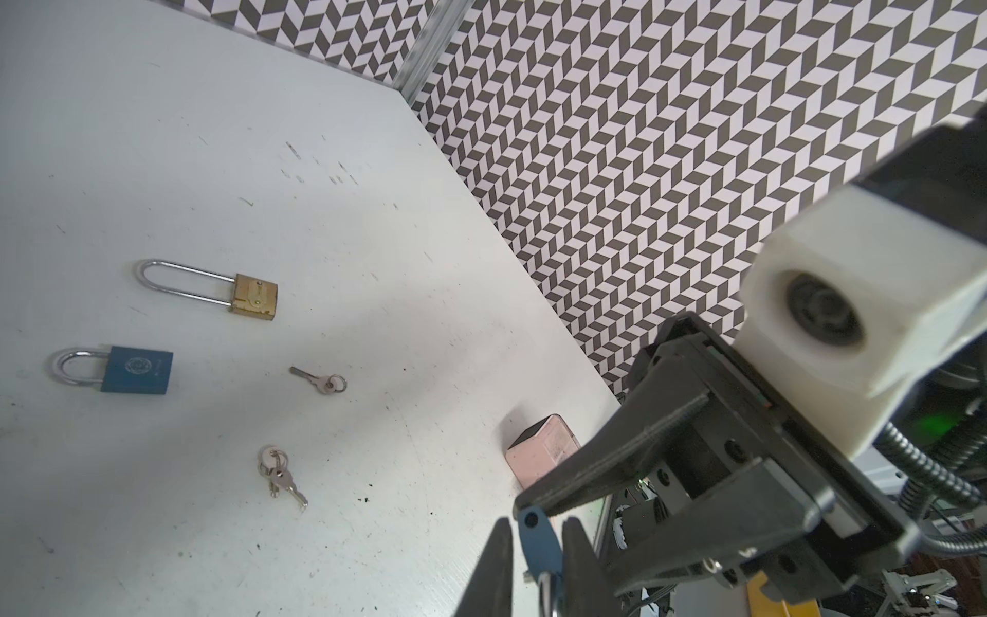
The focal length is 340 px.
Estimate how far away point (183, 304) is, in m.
0.23
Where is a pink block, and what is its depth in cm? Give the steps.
Pixel: (543, 446)
Edge pixels: (511, 470), (568, 427)
Size in pixels = √((568 − 511)² + (470 − 427)²) = 71 px
Actual size ≈ 7.5 cm
Distance from the camera = focal length × actual size / size in pixels = 340 × 7.5 / 71 = 35.9 cm
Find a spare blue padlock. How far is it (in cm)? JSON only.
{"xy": [136, 369], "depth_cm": 19.0}
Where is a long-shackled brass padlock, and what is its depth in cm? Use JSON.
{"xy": [255, 297], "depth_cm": 25.2}
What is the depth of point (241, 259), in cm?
27.0
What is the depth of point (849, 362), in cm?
7.3
